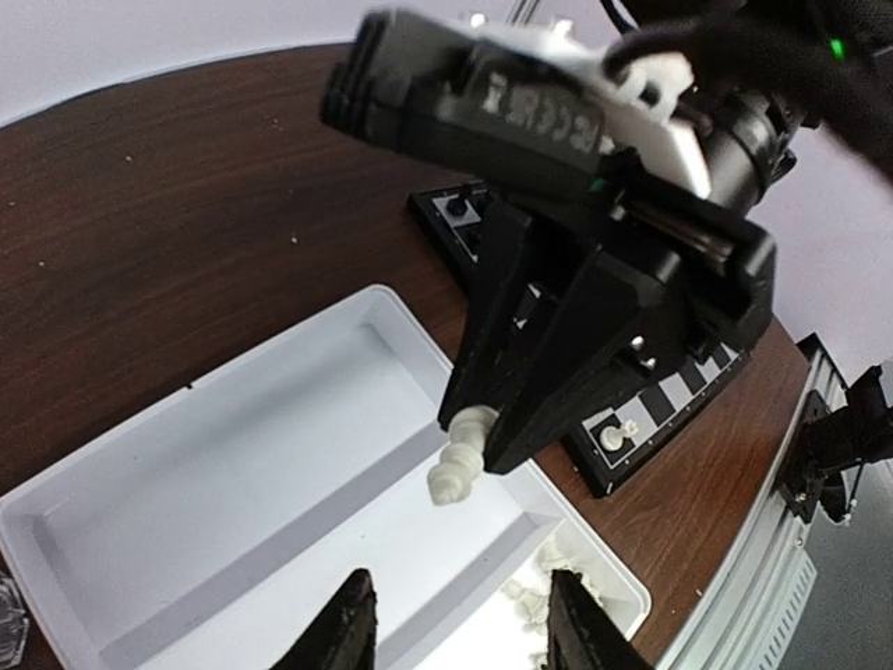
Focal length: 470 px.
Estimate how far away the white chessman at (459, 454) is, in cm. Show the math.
Real size ≈ 1.2 cm
Opposite edges: (444, 448), (483, 465)
Size in pixels = √((483 − 444)² + (465 − 448)²) = 43 px
Depth = focal length × real size ÷ size in pixels = 470 × 1.2 ÷ 43 = 13.1 cm
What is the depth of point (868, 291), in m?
0.481
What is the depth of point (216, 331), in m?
0.278
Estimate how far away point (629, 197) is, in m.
0.121
